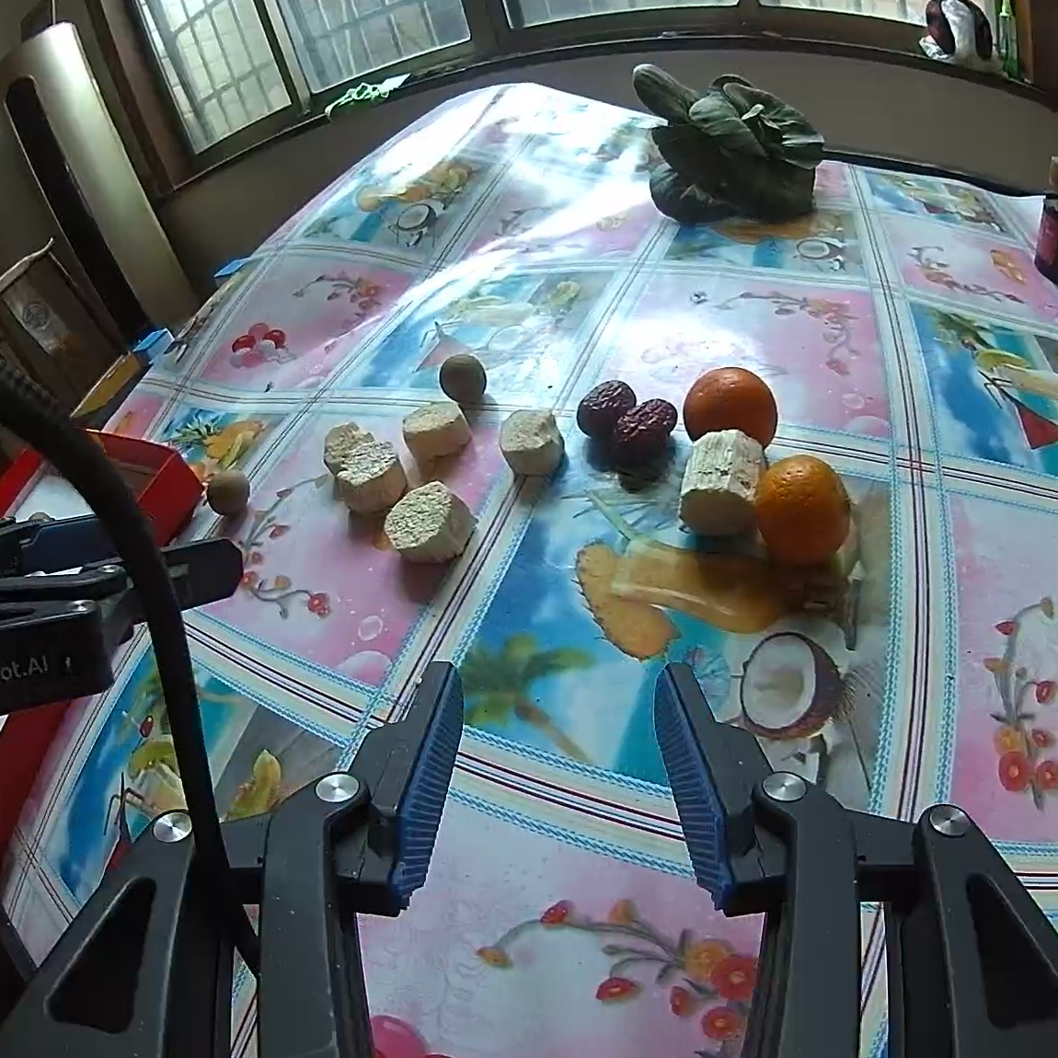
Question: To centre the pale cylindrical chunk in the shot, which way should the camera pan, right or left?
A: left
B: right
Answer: B

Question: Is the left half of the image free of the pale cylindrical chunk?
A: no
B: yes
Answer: B

